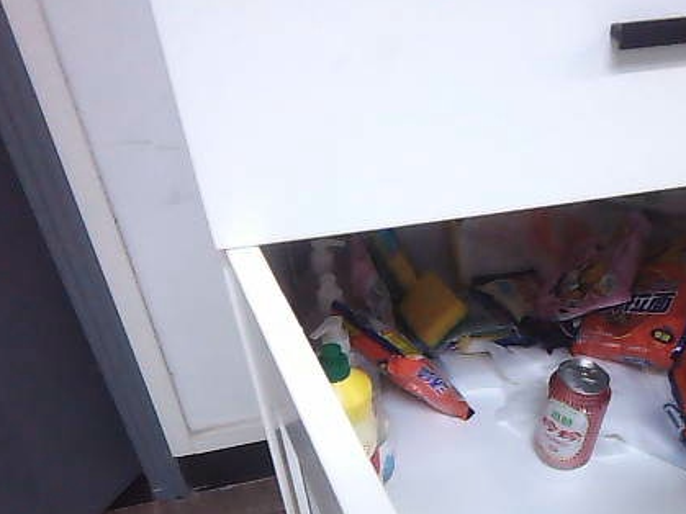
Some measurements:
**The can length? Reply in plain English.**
Physically, the can is about 12 centimeters in length.

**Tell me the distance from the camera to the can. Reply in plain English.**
From the lens, the can is about 74 centimeters away.

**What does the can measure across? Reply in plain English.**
Measured across, the can comes to 6 centimeters.

